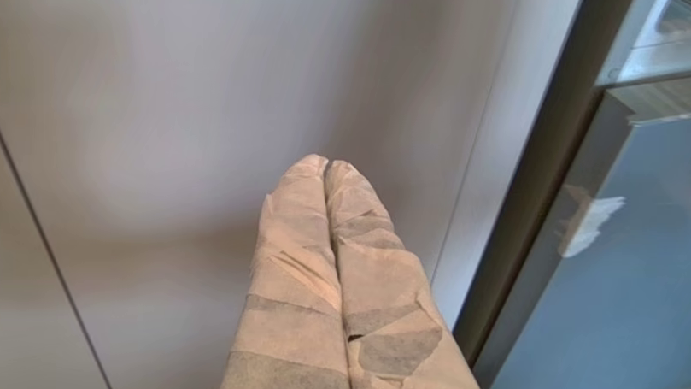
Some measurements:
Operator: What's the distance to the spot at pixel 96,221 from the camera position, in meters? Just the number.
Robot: 0.507
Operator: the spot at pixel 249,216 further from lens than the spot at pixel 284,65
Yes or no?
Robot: Yes.
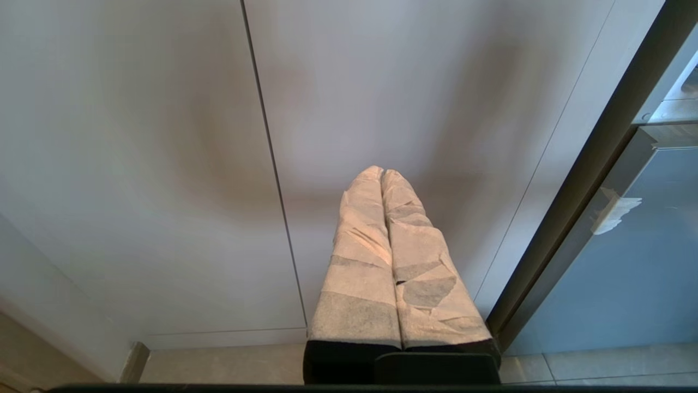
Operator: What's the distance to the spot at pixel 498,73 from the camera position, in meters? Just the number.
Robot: 0.496
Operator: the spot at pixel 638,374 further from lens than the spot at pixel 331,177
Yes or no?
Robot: Yes.
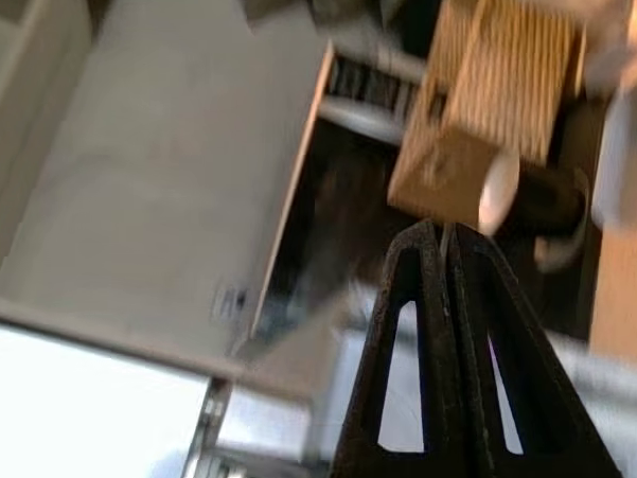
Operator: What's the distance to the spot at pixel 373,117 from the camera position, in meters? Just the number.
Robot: 1.179
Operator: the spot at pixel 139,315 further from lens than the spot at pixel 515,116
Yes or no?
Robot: Yes.
